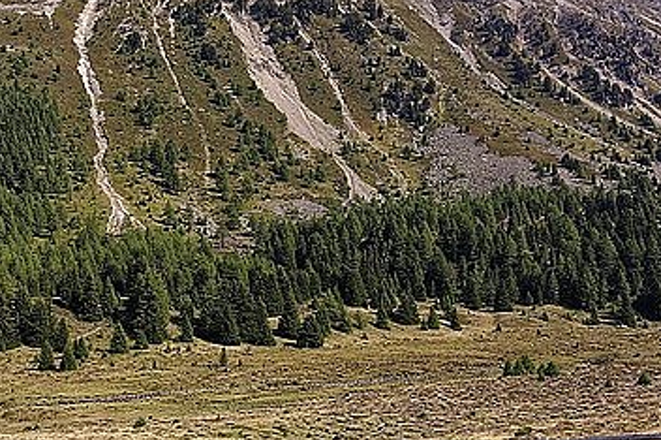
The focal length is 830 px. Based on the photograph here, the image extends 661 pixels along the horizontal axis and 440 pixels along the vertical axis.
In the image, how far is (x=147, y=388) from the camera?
2990 inches

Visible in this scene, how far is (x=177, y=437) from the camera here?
4654cm

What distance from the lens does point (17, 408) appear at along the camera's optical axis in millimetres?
64618

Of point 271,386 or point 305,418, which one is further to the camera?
point 271,386

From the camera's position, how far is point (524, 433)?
40900 mm

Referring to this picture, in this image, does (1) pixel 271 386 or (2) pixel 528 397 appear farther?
(1) pixel 271 386

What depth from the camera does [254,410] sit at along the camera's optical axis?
59.3 metres

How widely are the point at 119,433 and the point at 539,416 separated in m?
24.7

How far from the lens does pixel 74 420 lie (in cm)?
5750

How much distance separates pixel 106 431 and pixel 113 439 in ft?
13.7

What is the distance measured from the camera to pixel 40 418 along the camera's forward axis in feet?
194

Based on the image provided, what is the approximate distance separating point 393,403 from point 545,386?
14.5 metres

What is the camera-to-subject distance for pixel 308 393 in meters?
70.1

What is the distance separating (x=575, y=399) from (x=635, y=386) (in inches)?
383

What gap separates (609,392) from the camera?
6147cm

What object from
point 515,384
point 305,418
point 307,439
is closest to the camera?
point 307,439

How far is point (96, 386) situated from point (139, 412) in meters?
19.1

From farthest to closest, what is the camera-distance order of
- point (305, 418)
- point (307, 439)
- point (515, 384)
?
point (515, 384) → point (305, 418) → point (307, 439)

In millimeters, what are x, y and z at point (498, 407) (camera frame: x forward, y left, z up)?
(55568, -10953, -12261)

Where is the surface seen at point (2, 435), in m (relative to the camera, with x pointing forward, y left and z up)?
(50.73, 20.33, -13.36)

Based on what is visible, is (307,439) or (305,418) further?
(305,418)

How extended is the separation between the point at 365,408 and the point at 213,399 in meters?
14.8

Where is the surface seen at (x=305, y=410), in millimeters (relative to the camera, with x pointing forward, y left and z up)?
(58287, 1823, -13311)
